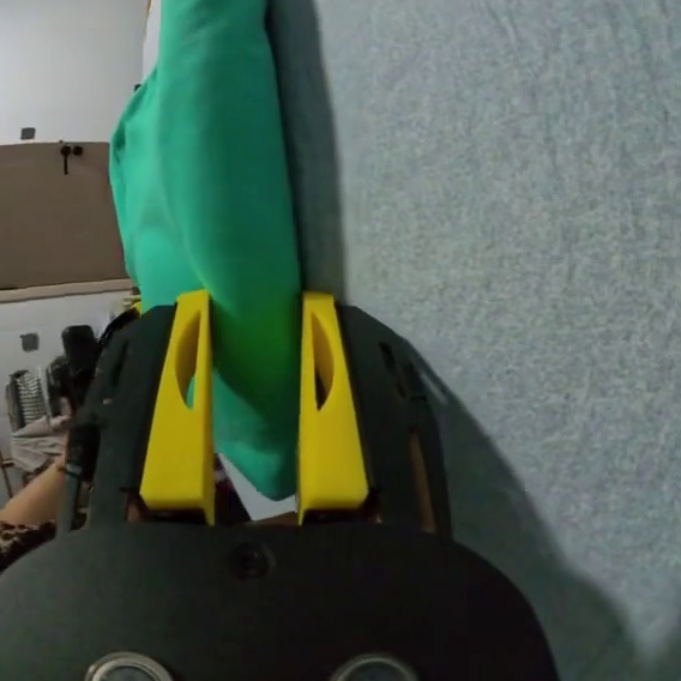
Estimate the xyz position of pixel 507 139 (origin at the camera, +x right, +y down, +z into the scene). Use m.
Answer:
(0.055, -0.059, 0.088)

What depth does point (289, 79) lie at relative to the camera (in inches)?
6.13

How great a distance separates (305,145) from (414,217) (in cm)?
8.1

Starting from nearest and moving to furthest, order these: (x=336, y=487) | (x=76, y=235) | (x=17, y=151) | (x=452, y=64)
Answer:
(x=336, y=487), (x=452, y=64), (x=17, y=151), (x=76, y=235)

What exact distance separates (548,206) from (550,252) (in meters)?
0.01

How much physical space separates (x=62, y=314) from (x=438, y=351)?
7.333 ft

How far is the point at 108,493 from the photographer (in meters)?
0.05

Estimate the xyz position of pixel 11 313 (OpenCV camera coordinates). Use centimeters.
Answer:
(-192.8, -12.0, 134.6)

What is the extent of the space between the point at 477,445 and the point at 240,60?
7.74 inches

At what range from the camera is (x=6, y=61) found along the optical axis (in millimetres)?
1041

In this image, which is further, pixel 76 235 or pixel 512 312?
pixel 76 235

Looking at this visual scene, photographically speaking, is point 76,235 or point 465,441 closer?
point 465,441

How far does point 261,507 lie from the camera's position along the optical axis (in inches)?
10.52

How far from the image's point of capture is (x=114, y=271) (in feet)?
5.74

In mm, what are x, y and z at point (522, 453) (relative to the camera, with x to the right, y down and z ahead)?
(61, 37, 103)

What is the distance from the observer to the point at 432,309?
12.4 cm

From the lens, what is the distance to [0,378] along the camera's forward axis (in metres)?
1.29

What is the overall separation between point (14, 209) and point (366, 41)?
210.4 cm

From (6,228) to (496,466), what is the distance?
2.22 metres

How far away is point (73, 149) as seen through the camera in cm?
121.4

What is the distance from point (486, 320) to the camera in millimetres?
108

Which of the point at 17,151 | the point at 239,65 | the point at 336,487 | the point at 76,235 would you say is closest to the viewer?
the point at 336,487

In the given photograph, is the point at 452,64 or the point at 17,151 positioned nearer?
the point at 452,64
